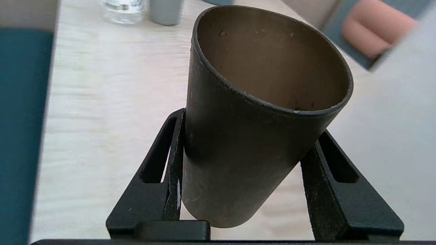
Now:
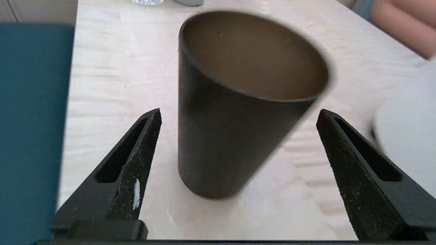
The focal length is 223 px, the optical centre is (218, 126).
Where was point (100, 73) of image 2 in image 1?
[77, 92]
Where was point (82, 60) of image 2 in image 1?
[60, 79]
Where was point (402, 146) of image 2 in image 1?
hidden
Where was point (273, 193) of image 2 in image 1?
hidden
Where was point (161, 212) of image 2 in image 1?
hidden
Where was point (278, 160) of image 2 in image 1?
hidden
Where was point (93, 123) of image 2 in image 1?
[69, 139]
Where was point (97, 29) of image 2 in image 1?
[76, 48]
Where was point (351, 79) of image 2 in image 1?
hidden
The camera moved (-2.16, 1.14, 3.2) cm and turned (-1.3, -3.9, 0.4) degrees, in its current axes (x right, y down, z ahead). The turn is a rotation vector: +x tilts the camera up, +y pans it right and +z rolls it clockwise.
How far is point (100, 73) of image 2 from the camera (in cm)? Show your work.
Match in image 1: (77, 92)
Lens distortion: small
Without the rotation = (77, 92) rotated by (1.3, 3.9, -0.4) degrees = (97, 89)
Parallax in y = 89 - 73 = 16 px
Pixels from centre = 89 - 126 = -37 px
Depth = (focal length * move down - pixels from centre * move ahead) / parallax = (223 * 1.14 - (-37) * 3.2) / 16 = (254.22 - (-118.4)) / 16 = 372.62 / 16 = 23.3 cm
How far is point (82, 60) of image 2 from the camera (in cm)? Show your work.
Match in image 1: (60, 79)
Lens distortion: small
Without the rotation = (60, 79) rotated by (1.3, 3.9, -0.4) degrees = (81, 77)
Parallax in y = 77 - 60 = 17 px
Pixels from centre = 77 - 126 = -49 px
Depth = (focal length * move down - pixels from centre * move ahead) / parallax = (223 * 1.14 - (-49) * 3.2) / 17 = (254.22 - (-156.8)) / 17 = 411.02 / 17 = 24.2 cm
